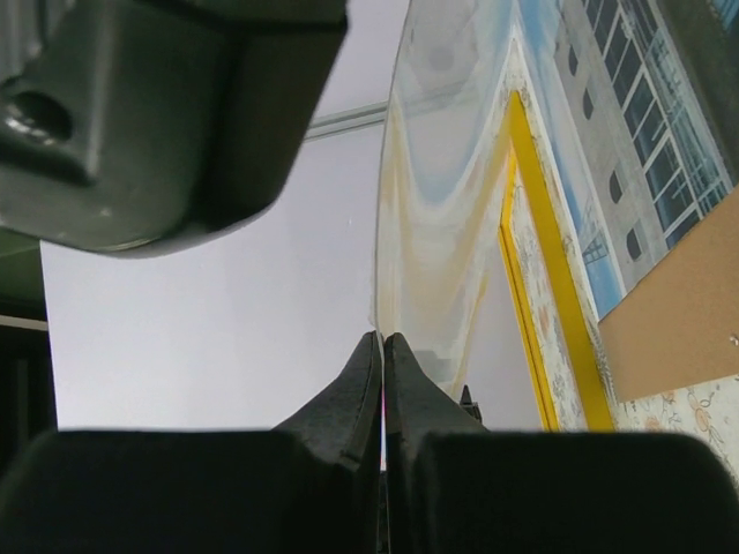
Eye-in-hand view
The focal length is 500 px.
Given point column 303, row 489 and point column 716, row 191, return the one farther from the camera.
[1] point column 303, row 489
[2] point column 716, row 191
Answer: [2]
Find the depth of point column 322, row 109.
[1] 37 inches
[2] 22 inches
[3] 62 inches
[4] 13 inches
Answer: [1]
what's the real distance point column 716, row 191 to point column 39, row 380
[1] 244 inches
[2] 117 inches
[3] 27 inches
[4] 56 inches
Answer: [2]
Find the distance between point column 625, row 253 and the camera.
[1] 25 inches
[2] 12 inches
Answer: [2]
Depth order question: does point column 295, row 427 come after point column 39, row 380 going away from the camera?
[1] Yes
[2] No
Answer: [2]
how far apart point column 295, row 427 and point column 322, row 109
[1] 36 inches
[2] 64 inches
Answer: [1]
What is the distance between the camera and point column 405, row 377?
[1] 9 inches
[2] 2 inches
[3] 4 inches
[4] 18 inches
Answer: [3]
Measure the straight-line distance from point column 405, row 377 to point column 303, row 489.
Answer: 3 inches
